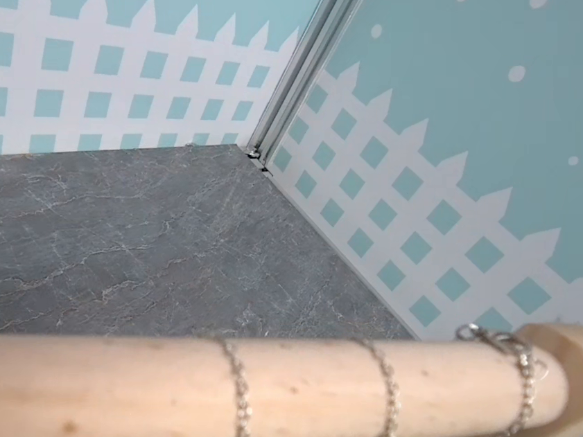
The surface at column 313, row 34 has a depth from the camera of 698 millimeters.
The surface at column 492, row 163 has a depth from the camera of 605 millimeters.
The surface at column 283, row 435 has a depth from the camera of 67 millimeters.
The surface at column 71, row 432 has a depth from the camera of 47 millimeters.
The surface at column 132, row 305 has a depth from the camera of 383 millimeters.
The surface at column 406, row 172 has a depth from the camera of 663 millimeters.
